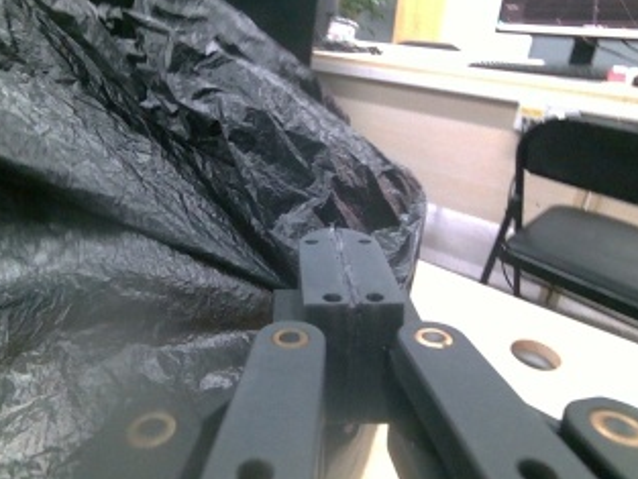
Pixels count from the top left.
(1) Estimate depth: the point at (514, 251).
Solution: About 115.3 cm.
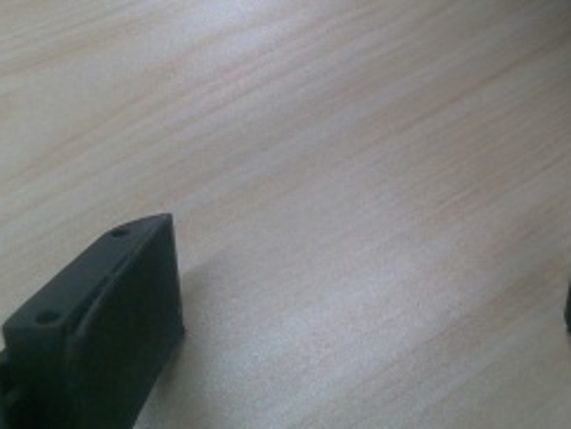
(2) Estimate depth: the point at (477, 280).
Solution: About 11.7 cm.
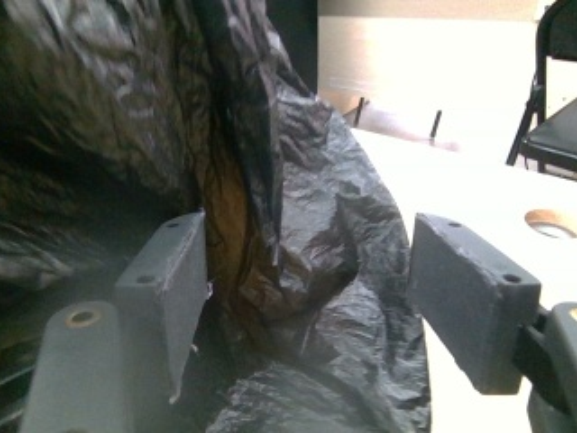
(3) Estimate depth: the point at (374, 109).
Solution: About 231.7 cm.
